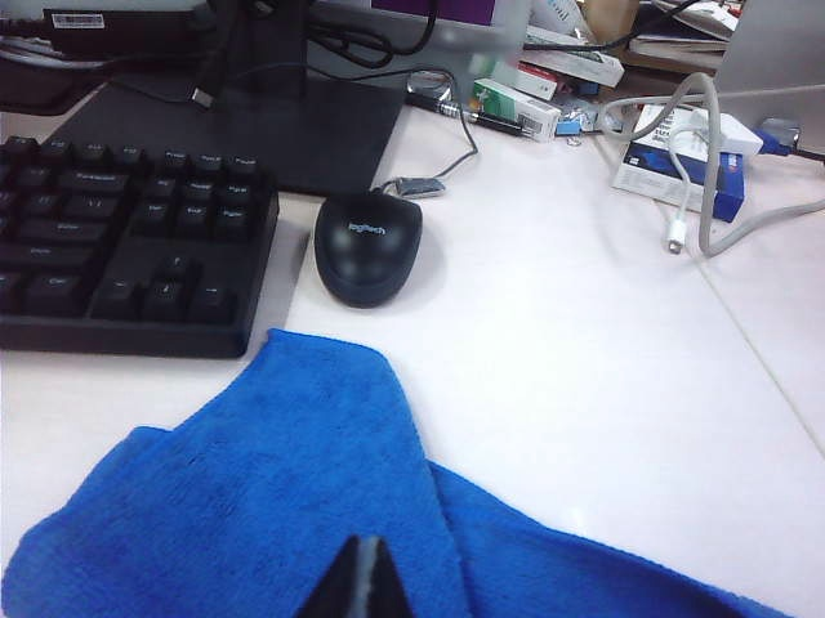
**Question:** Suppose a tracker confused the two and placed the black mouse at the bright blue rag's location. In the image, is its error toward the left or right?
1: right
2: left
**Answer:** 2

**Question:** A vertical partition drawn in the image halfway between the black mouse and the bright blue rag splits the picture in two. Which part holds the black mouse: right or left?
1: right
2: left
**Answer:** 1

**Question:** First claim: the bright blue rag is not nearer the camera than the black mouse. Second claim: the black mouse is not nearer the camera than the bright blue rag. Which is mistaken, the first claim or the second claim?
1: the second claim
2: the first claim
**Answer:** 2

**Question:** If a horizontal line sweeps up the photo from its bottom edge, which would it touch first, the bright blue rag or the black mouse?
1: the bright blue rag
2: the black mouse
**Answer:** 1

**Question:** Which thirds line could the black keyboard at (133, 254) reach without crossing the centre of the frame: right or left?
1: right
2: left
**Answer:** 2

